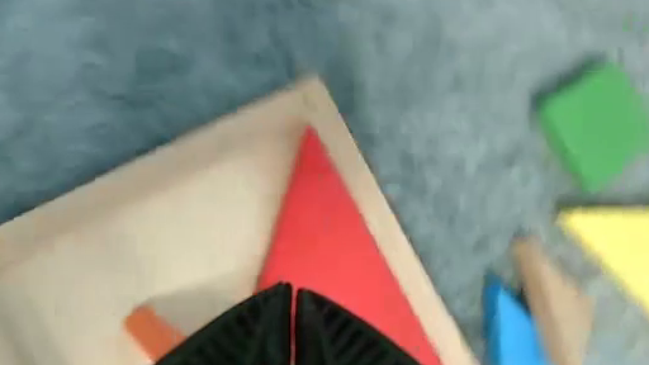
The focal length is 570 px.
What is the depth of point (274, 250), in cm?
16.8
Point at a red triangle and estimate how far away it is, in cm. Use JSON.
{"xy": [325, 251], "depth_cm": 17.1}
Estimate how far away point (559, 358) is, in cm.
17.8
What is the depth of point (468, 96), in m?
0.20
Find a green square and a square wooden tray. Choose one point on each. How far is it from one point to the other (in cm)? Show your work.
Green square: pixel (595, 121), depth ≈ 20.0 cm
Square wooden tray: pixel (34, 295), depth ≈ 15.7 cm
Difference in the image plane ≈ 18.1 cm
Depth difference = 20.0 - 15.7 = 4.3 cm
Straight-line distance = √(difference in the image plane² + depth difference²) = √(18.1² + 4.3²) = 18.6 cm
